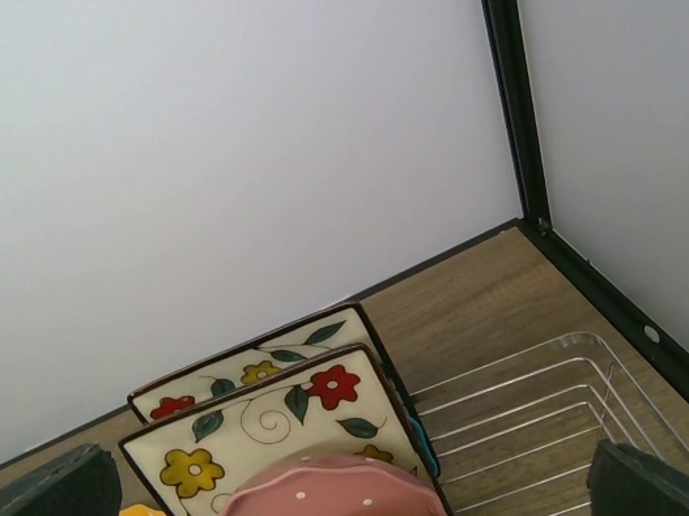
Q1. In the wrist view, how should the gripper be shifted to sit in line with the dotted pink scalloped plate at (336,506)? Answer in centimetres. Round it.
A1. left 1 and down 23

Q2. Figure out the distance from the fingertips to the square cream flower-patterned plate at (330,405). Answer in centimetres. Round it. Leave out the unit.
A2. 30

Q3. if the hand moves 30 cm straight ahead, does it still fall short of the dotted pink scalloped plate at (336,506)
Return a boolean.
A3. false

